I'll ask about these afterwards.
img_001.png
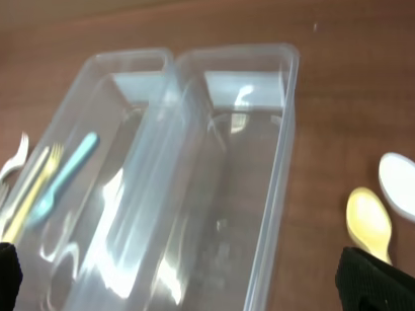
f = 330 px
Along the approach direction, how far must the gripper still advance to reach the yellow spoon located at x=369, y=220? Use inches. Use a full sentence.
In the pointing direction, the distance still to close between the jaws and the yellow spoon located at x=369, y=220 is 6.4 inches.
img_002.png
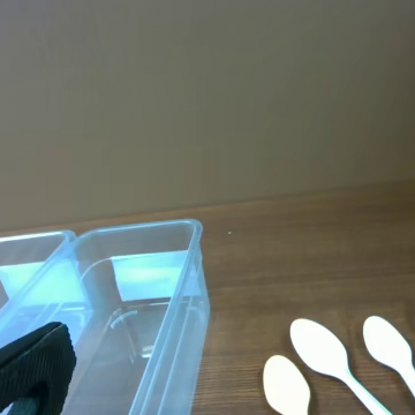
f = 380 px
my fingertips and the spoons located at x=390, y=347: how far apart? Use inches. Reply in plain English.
Straight-line range from the fingertips to the spoons located at x=390, y=347: 11.0 inches.
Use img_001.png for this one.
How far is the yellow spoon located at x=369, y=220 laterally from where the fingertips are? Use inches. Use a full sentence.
I need to move sideways to line up with the yellow spoon located at x=369, y=220, and the move is 6.6 inches right.
